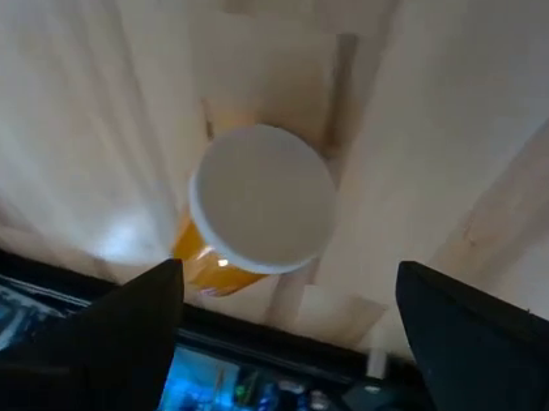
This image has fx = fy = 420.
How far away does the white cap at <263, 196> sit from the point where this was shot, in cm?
I'd say 11.5 centimetres.
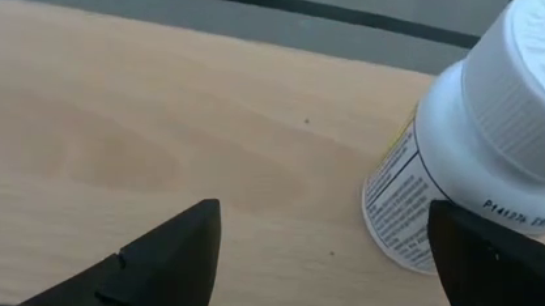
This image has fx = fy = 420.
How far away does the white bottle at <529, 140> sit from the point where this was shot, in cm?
I'd say 8.3 centimetres.
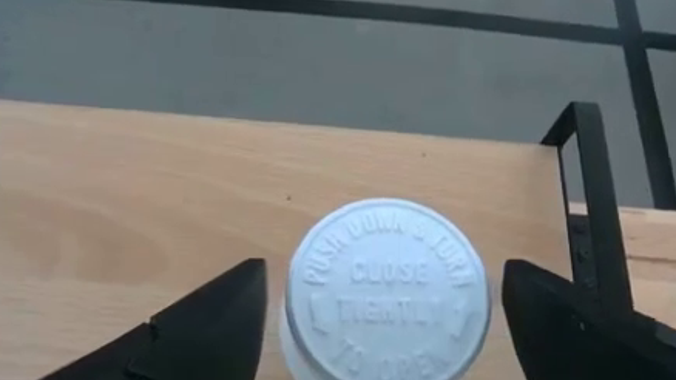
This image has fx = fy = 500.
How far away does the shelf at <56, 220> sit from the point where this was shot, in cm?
I'd say 22.1 centimetres.
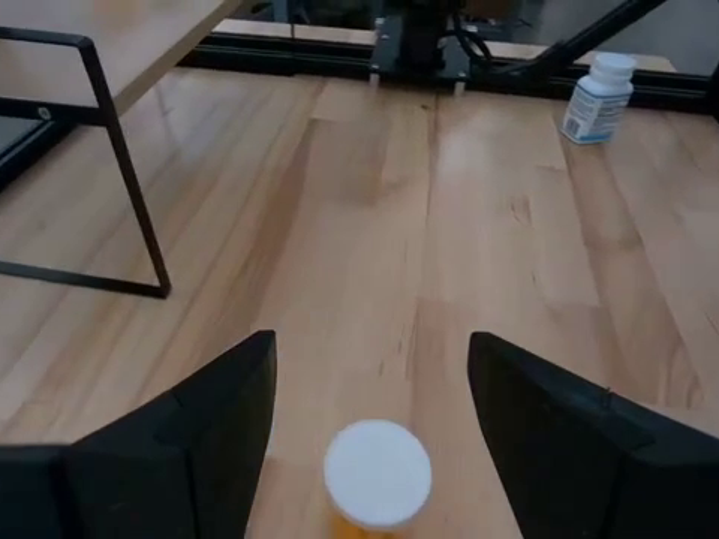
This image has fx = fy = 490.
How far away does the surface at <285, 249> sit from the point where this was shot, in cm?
I'd say 39.3 centimetres.
